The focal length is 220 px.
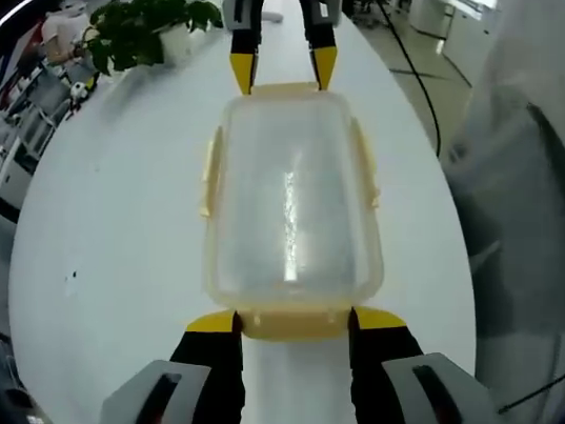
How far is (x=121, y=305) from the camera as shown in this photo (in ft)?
0.741

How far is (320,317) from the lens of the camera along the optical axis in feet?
0.351

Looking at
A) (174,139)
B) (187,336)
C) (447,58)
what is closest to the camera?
(187,336)

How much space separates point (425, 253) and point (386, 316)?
175mm

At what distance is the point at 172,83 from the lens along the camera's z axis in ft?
1.370

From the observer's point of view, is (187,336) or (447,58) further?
(447,58)

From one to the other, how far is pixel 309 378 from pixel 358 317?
0.150 meters

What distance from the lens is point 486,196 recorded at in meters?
0.204

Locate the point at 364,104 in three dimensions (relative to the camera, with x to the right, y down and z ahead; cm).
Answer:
(13.2, -17.4, 31.6)

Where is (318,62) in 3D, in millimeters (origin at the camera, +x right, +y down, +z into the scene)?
(30, -130, 161)

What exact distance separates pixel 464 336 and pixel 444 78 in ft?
8.150

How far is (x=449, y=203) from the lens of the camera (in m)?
0.234

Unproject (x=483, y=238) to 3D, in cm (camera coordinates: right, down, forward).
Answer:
(27.4, 3.9, 21.2)

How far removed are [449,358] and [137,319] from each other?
1.251 feet

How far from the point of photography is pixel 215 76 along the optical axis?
1.308 ft

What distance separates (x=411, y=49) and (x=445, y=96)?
37.03 inches

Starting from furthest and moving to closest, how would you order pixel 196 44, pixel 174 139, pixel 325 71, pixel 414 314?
pixel 196 44 > pixel 174 139 > pixel 414 314 > pixel 325 71

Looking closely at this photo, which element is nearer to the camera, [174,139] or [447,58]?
[174,139]

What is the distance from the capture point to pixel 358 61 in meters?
0.376

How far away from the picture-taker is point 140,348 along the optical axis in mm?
201

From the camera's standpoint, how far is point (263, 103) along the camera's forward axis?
0.642 ft

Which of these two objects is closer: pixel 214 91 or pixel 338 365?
pixel 338 365

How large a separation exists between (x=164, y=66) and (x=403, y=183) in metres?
0.654
